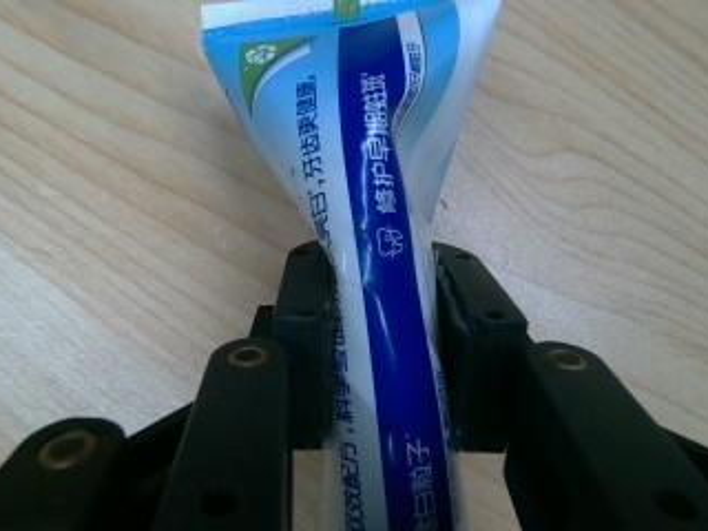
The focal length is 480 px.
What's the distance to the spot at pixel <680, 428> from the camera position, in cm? The spot at pixel <680, 428> sits about 12.8 cm away.
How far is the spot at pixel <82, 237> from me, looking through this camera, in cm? 11.1 cm.
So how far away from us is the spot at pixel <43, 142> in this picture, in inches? Approximately 4.4 in.
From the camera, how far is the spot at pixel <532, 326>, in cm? Around 12.5 cm.
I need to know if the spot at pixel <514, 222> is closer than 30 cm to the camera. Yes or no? yes
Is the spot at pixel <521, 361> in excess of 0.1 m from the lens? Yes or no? no
